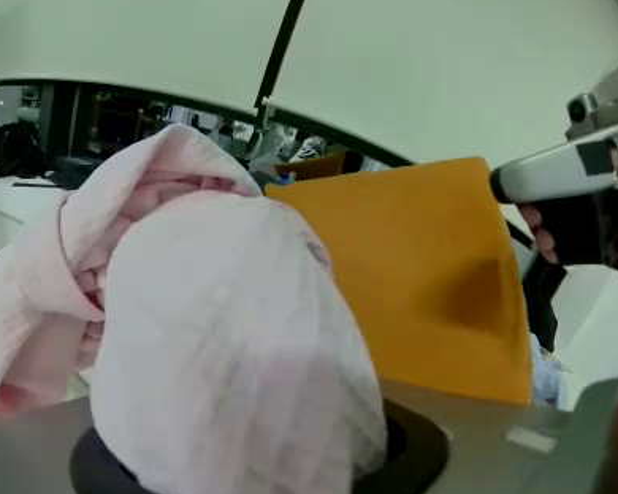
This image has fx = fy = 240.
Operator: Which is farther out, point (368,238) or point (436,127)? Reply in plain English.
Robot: That's point (436,127).
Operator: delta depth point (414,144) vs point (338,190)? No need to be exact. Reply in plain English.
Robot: I'd say 13 inches.
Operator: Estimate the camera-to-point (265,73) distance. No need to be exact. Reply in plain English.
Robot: Looks like 23 inches.
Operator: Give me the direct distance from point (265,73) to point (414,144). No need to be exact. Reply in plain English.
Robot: roughly 19 inches
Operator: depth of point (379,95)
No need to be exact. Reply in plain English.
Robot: Around 26 inches.
